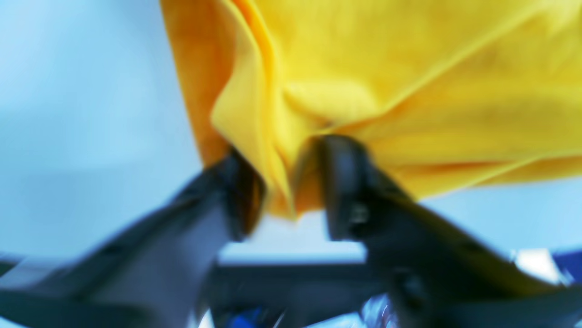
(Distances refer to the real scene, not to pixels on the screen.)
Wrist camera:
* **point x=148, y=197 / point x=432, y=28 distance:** 16.0 cm.
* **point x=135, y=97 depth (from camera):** 12.4 cm.
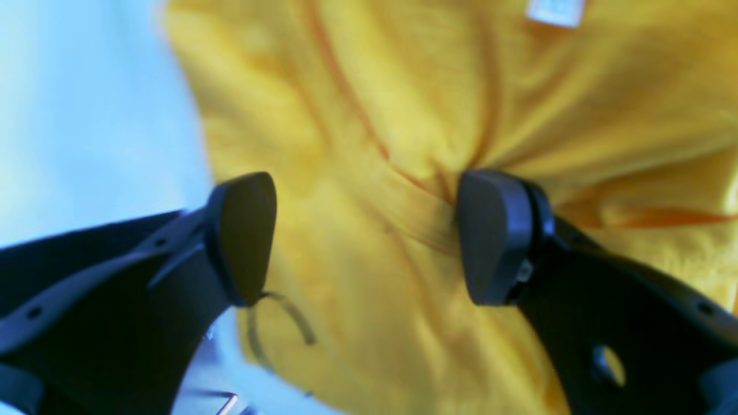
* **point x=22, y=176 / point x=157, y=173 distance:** 12.0 cm.
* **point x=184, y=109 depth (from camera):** 19.7 cm.
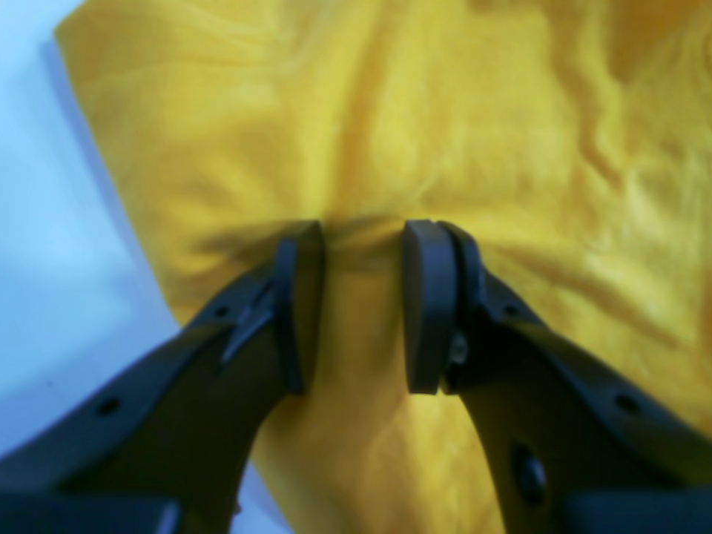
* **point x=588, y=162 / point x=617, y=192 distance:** 1.4 cm.
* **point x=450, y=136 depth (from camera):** 12.5 cm.
